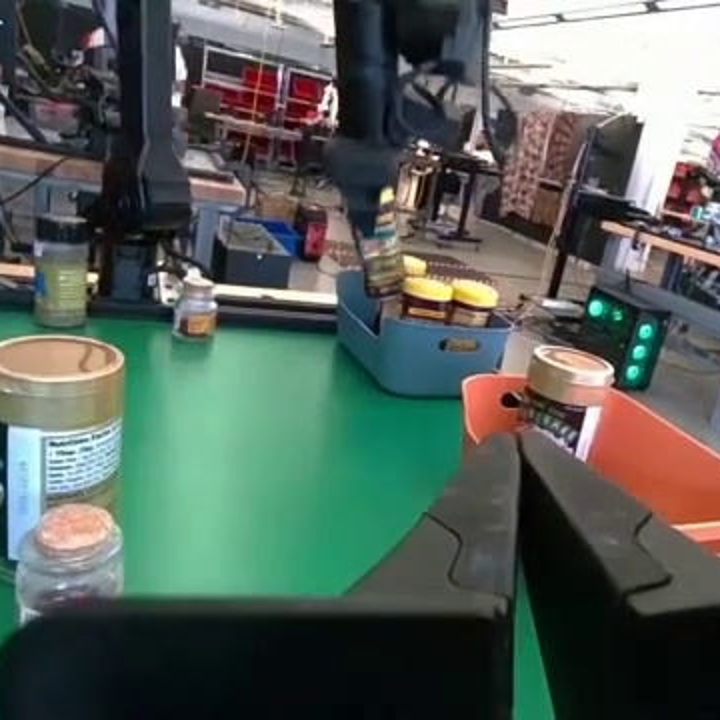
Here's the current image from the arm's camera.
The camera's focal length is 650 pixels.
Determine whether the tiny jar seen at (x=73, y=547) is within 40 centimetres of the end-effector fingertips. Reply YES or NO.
YES
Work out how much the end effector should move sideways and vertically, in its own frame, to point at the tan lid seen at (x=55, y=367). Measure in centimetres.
19.7 centimetres left, 5.7 centimetres down
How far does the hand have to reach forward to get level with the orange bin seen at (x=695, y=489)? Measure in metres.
0.292 metres
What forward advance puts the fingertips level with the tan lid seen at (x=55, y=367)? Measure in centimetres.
19.3 centimetres
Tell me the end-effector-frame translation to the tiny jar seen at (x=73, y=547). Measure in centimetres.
16.3 centimetres left, 11.1 centimetres down, 12.6 centimetres forward
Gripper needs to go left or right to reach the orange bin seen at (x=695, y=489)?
Right
